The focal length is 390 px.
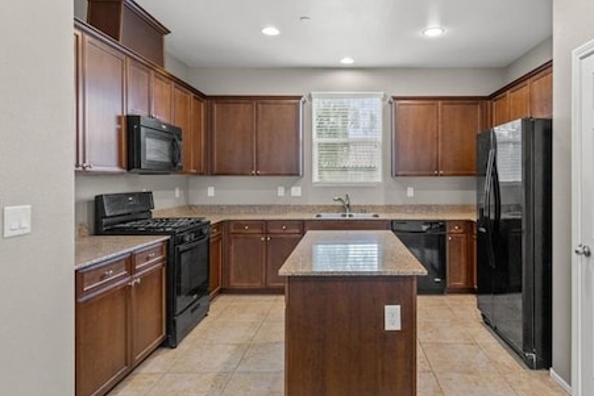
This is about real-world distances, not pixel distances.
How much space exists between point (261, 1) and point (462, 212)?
11.2 ft

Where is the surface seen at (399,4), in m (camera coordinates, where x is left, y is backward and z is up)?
(-0.86, -3.07, 1.62)

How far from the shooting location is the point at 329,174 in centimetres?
513

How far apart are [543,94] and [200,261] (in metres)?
3.59

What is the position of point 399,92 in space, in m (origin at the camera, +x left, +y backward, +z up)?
(-1.39, -4.98, 1.42)

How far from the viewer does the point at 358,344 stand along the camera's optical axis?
1.93 meters

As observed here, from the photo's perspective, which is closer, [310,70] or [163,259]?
[163,259]

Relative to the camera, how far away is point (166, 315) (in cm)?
334

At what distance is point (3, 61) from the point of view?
1.66 metres

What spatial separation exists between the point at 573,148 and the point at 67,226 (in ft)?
9.37

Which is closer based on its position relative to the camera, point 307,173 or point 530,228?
point 530,228

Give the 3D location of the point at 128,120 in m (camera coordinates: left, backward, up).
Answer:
(1.32, -3.23, 0.63)

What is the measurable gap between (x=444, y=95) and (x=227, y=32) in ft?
9.30

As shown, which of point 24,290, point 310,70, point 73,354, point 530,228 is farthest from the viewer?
point 310,70

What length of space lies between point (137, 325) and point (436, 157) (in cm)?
366

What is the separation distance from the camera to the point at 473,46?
4037 millimetres

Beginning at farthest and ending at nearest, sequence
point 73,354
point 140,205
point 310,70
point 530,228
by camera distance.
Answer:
point 310,70 → point 140,205 → point 530,228 → point 73,354

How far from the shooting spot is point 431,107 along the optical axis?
468 centimetres

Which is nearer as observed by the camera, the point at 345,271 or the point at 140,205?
the point at 345,271

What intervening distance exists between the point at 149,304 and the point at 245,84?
125 inches

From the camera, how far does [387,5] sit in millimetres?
3098

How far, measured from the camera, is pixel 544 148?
8.51ft

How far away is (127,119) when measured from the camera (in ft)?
10.6
